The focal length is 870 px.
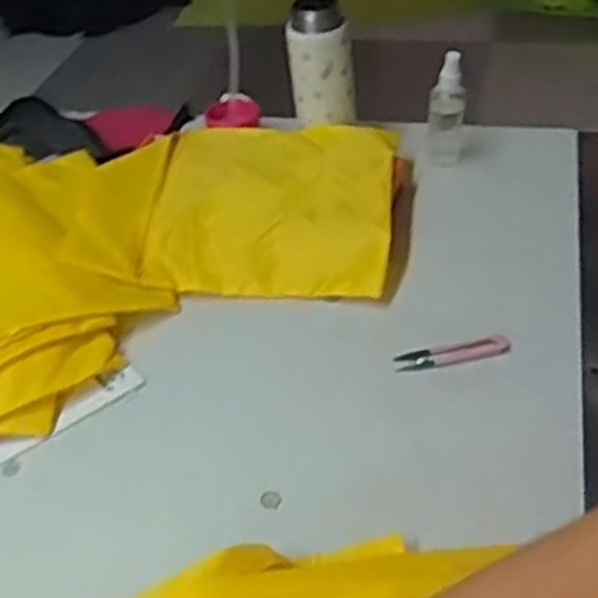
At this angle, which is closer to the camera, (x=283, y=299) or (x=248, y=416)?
(x=248, y=416)

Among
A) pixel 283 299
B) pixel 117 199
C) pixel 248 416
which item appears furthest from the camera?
pixel 117 199

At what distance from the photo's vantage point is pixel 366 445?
2.296ft

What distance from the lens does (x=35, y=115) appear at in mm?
1114

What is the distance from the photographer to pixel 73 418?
76.4 cm

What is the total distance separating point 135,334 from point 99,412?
0.320 ft

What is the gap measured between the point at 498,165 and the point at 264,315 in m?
0.375

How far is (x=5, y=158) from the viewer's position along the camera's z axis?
998mm

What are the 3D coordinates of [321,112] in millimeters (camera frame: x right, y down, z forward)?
(27, -218, 1010)

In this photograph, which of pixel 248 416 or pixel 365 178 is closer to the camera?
pixel 248 416

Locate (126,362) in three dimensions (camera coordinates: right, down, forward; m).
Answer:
(-0.158, 0.058, 0.812)

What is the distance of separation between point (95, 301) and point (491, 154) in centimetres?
49.0

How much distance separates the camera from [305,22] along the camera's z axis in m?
0.946

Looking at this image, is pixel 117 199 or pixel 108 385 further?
pixel 117 199

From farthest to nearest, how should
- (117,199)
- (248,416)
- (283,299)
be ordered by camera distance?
(117,199), (283,299), (248,416)

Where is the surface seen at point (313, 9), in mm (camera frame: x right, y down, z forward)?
(16, -318, 949)

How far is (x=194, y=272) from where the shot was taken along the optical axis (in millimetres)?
872

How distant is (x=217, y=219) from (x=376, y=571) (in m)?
0.467

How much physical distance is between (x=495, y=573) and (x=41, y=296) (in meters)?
0.549

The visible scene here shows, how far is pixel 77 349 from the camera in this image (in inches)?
31.62

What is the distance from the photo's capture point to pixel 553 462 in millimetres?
660

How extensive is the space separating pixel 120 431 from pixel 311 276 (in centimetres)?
23.9

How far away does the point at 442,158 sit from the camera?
1021 millimetres
